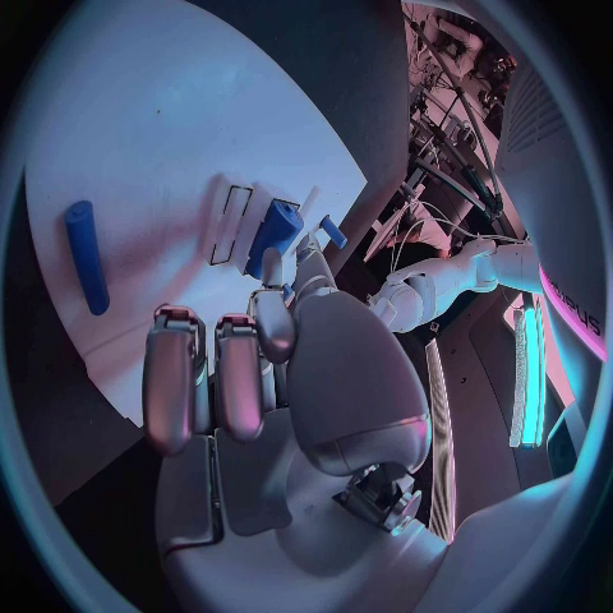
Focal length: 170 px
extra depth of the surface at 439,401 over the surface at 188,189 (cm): 153.0
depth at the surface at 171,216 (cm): 8.1
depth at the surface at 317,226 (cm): 23.9
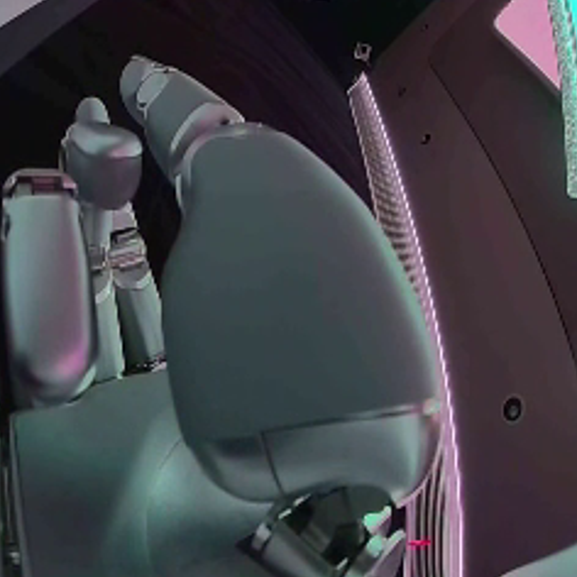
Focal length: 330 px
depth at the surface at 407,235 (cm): 205.5
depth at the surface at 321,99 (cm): 217.4
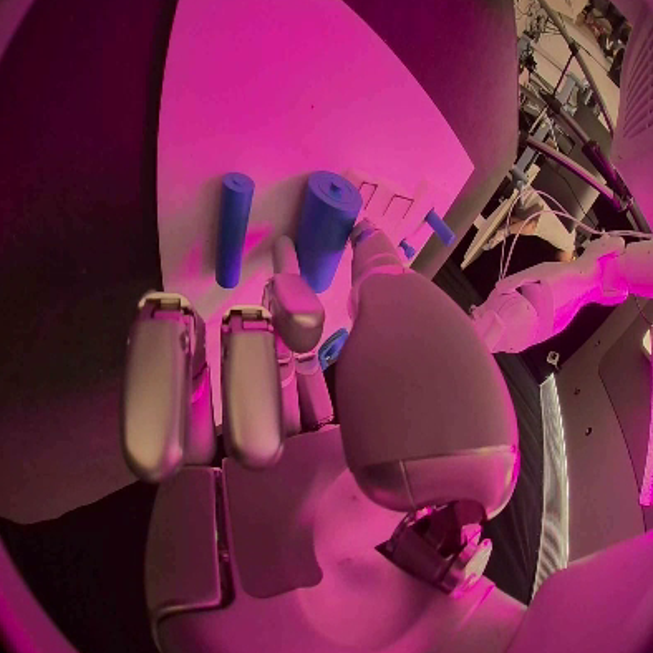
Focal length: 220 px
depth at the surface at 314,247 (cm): 12.5
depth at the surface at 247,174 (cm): 9.5
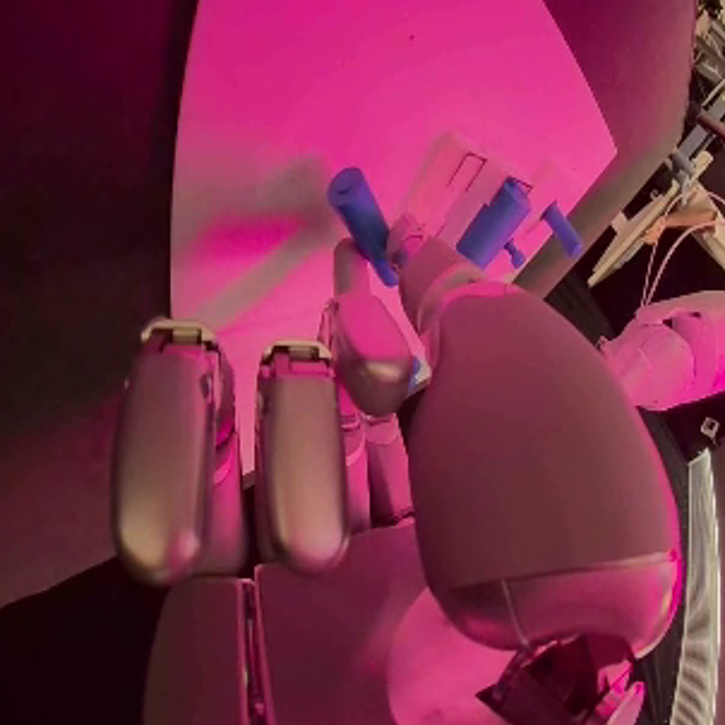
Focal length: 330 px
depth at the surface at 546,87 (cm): 13.0
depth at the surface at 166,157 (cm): 8.3
